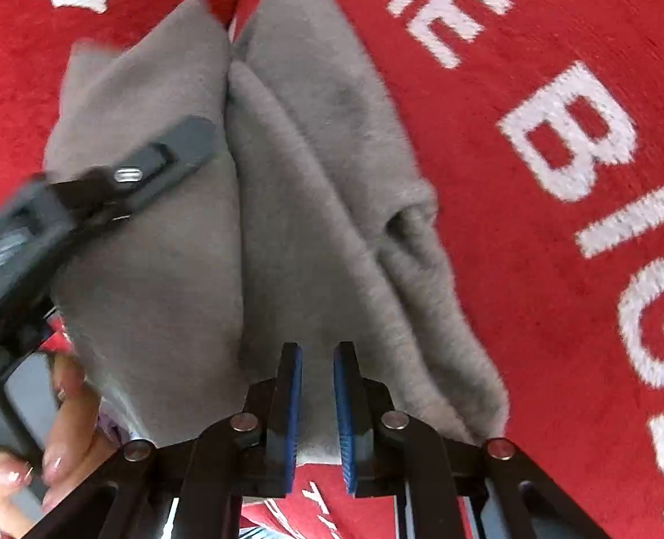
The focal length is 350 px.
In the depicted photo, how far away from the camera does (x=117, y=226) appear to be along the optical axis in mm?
103

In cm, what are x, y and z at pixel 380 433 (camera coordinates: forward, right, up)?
(7.7, 1.2, -3.9)

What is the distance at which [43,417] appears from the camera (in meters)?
0.093

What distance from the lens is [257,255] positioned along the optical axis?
145 mm

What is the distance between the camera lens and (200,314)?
4.85 inches

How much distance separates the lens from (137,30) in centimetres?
18.4

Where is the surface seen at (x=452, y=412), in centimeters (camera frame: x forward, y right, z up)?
(10.6, 4.1, -4.8)

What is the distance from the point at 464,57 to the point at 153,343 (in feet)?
0.465

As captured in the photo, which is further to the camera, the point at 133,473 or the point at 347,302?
the point at 347,302

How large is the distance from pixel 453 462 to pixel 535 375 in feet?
0.128

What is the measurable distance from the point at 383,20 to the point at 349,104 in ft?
0.128

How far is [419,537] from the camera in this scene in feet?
0.152

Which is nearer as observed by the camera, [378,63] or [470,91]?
[470,91]

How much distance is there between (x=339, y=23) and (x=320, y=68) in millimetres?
24

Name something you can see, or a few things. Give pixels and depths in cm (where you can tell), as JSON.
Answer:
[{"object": "sofa cover", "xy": [606, 20]}, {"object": "garment", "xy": [322, 196], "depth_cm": 12.3}]

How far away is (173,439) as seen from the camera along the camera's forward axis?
11.2cm

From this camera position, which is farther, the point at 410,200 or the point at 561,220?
the point at 410,200

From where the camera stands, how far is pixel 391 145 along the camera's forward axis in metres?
0.115
